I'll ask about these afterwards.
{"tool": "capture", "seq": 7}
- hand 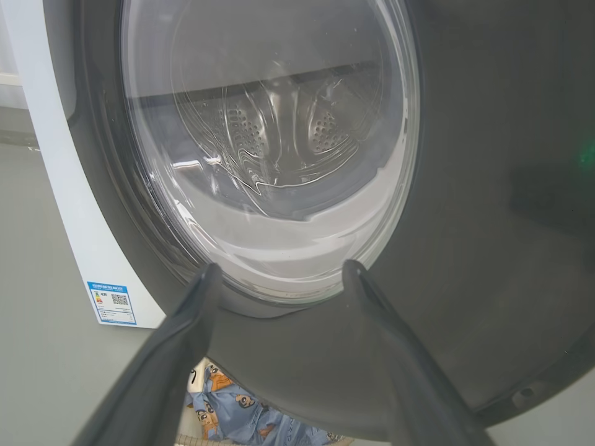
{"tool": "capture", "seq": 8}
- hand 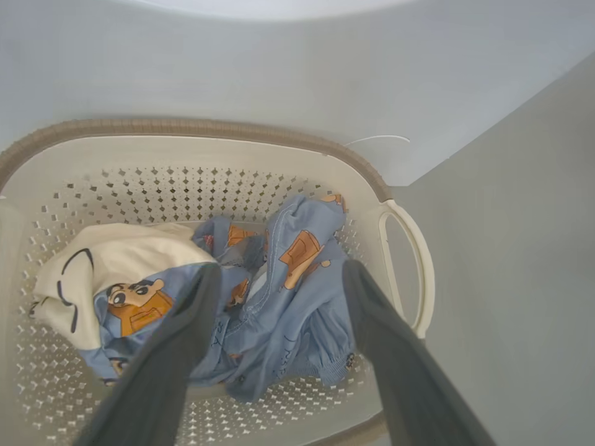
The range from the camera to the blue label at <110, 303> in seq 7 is 52.6 cm.
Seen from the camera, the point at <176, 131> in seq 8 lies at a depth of 22.4 cm.
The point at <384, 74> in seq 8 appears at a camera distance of 21.5 cm.
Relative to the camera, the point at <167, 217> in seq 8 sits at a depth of 29.8 cm.
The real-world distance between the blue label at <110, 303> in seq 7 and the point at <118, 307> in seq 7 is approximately 1.4 cm.
